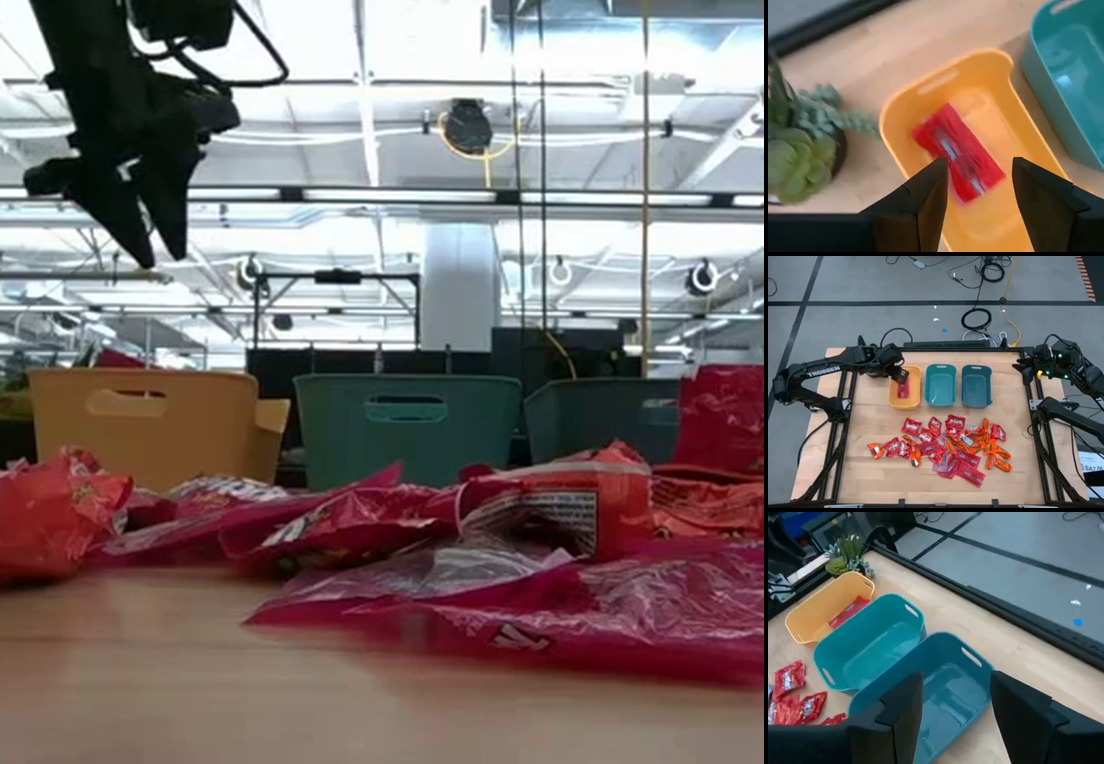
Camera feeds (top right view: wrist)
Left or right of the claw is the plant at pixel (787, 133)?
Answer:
Left, I think.
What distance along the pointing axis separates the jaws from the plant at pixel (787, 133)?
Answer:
Around 3 in to go.
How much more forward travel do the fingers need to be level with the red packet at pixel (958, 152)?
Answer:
6 in forward.
